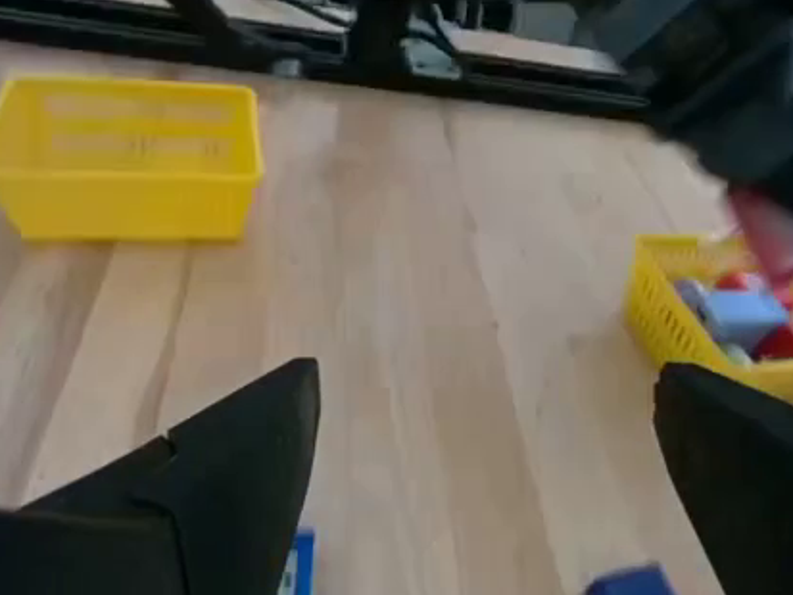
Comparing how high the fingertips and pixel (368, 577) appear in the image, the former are higher.
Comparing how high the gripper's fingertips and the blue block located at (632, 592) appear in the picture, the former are higher.
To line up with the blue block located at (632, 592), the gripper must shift right.
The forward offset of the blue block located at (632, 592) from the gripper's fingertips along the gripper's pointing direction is 0.105 m.
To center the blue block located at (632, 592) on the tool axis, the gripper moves 0.079 m right and 0.165 m down.
